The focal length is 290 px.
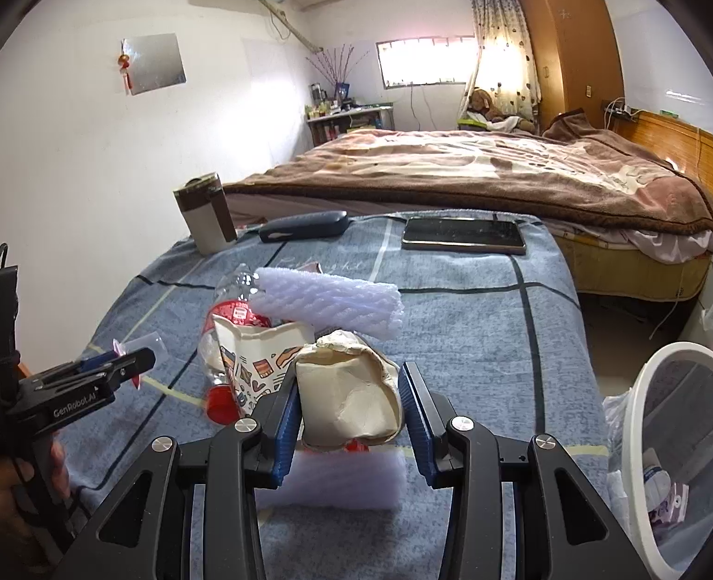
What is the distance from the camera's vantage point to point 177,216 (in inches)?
50.61

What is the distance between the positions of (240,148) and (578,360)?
2.005 metres

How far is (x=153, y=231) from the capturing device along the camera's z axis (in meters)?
1.159

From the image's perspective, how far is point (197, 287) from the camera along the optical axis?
1.202 feet

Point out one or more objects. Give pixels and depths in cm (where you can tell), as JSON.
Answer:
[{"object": "crumpled paper cup", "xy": [351, 395], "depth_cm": 9.4}, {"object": "curtain", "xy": [505, 60]}, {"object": "ribbed foam sleeve", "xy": [330, 300], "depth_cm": 16.7}]

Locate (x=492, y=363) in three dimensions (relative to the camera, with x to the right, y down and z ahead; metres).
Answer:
(0.100, 0.053, 0.190)

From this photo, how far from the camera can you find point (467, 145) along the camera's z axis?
1.221 m

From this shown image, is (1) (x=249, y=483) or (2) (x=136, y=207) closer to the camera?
(1) (x=249, y=483)

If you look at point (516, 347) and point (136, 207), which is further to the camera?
point (136, 207)

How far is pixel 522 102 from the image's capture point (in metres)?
1.830

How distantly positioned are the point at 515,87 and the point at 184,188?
2.742m

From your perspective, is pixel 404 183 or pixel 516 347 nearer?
pixel 516 347

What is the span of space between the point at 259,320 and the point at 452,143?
1.417 metres

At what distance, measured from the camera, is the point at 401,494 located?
128mm

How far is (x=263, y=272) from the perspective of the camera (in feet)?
0.600

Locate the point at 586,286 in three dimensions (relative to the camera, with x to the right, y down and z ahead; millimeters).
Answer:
(610, -16, 582)

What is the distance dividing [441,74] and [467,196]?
2294mm

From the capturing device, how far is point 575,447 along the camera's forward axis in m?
0.118
